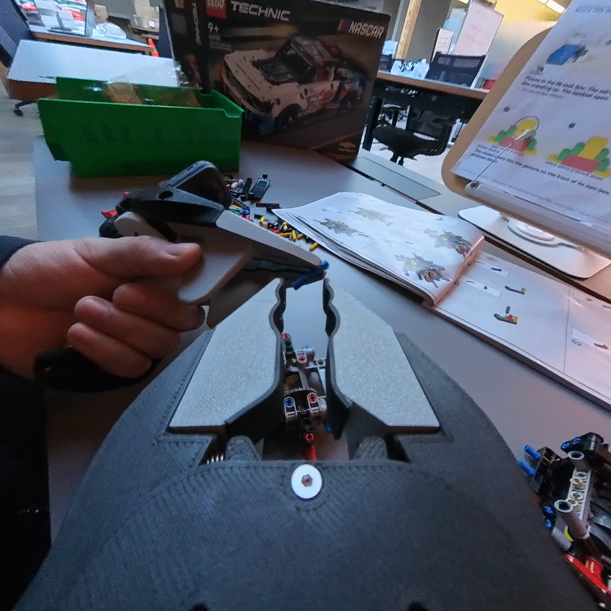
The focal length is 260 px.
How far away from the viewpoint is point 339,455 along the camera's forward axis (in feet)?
0.572

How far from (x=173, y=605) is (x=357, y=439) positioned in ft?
0.161

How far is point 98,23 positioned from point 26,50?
272.0 cm

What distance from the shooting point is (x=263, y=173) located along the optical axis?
0.493 metres

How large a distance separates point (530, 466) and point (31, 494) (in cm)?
32.9

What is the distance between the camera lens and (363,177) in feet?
1.952

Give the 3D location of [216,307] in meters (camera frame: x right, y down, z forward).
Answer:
(-0.058, 0.001, 0.167)

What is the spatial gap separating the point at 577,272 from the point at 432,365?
1.611 feet

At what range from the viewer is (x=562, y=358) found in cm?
25.6

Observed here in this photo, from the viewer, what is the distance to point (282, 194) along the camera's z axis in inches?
18.49

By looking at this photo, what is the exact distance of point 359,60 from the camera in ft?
1.887

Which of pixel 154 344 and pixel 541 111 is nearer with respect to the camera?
pixel 154 344

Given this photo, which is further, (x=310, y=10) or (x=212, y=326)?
(x=310, y=10)

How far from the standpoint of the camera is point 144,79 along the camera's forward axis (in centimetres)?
50.9

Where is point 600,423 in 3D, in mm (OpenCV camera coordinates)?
(247, 99, 215)

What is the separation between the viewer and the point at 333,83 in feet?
1.980

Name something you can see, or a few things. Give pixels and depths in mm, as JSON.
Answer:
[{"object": "larger black brick assembly", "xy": [575, 489], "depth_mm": 149}, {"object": "green bin", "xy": [142, 132], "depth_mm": 408}, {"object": "model car box", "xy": [291, 76], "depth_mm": 593}, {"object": "blue pin", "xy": [309, 276], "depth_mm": 148}, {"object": "open instruction booklet", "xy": [396, 238], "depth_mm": 379}, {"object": "stand", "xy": [467, 143], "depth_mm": 418}]

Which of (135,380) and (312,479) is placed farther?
(135,380)
